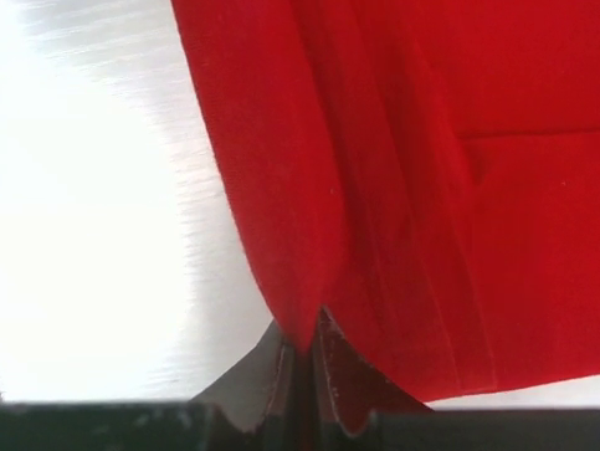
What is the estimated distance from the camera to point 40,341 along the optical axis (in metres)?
0.19

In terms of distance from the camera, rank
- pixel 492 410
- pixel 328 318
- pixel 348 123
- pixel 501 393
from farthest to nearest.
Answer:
pixel 501 393 > pixel 348 123 > pixel 328 318 > pixel 492 410

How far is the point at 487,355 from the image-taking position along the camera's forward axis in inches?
6.91

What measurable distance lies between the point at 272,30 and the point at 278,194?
0.05 meters

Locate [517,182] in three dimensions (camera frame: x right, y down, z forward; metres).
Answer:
(0.077, -0.015, 0.168)

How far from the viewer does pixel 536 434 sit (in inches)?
1.12

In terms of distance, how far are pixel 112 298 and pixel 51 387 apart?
0.05 m

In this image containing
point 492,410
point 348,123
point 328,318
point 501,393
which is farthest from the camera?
point 501,393

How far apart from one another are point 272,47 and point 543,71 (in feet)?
0.30

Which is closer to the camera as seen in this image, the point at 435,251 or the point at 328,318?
the point at 328,318

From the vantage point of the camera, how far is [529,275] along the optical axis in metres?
0.17

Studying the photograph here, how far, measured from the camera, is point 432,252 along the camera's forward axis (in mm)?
168

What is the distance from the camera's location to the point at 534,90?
0.536ft

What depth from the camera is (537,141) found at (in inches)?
6.56

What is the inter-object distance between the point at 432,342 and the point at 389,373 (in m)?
0.02

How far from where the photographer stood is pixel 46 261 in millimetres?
181

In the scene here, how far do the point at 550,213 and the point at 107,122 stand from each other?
0.533 ft

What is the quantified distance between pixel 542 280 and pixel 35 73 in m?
0.20

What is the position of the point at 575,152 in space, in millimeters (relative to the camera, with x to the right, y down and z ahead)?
(98, -26, 168)

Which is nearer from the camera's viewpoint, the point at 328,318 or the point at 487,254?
the point at 328,318

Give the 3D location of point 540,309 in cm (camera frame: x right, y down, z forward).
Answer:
(9.0, 3.2, 17.4)

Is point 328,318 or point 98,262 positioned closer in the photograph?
point 328,318

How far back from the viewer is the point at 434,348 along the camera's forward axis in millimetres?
173
